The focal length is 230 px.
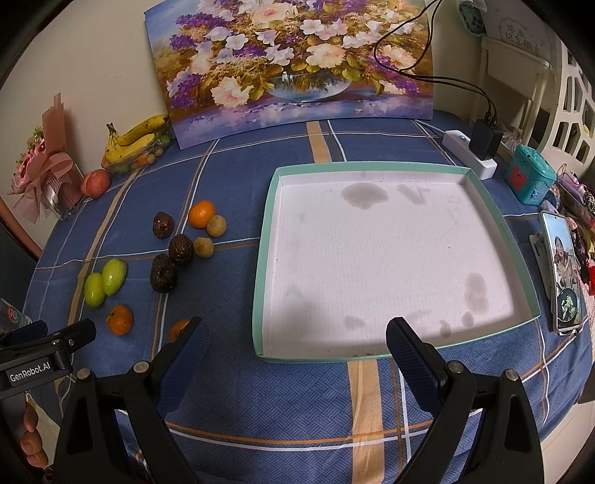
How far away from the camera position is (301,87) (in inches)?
14.39

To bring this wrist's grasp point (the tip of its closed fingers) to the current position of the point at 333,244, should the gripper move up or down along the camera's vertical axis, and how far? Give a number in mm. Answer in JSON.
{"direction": "up", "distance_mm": 48}

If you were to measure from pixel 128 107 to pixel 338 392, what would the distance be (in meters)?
0.727

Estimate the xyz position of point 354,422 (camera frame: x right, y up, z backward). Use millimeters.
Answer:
(48, -136, -146)

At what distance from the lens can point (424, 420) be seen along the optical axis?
5.23 inches

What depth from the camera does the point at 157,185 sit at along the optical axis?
0.371 m

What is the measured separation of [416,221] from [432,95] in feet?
1.217

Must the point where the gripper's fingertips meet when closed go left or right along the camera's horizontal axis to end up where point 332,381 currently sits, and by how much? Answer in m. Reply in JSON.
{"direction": "right", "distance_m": 0.029}

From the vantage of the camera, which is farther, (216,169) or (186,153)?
(186,153)

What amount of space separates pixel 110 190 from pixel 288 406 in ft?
2.005

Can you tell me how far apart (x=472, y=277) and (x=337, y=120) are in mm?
387

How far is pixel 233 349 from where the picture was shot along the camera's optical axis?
0.196 m

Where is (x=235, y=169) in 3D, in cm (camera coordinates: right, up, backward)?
(-10.1, 14.2, -34.7)

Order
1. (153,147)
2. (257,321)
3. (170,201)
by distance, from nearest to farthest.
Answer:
(257,321), (170,201), (153,147)

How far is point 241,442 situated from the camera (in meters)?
0.144

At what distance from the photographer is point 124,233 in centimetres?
31.2

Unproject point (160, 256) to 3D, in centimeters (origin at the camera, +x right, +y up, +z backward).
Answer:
(-16.5, -0.1, -24.1)

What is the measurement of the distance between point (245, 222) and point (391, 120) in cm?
38.4

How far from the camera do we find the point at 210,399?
0.554 feet

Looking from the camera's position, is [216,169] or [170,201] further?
[216,169]

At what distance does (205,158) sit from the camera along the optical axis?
1.267ft

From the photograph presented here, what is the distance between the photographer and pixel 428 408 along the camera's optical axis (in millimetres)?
59

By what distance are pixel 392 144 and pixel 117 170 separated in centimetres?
64.0

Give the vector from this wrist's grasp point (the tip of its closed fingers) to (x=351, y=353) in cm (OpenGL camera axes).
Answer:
(4.6, -4.7, -5.1)

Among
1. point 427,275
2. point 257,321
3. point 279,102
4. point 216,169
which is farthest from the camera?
point 279,102

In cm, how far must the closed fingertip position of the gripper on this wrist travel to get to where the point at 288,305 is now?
8.4

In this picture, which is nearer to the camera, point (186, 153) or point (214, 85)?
point (214, 85)
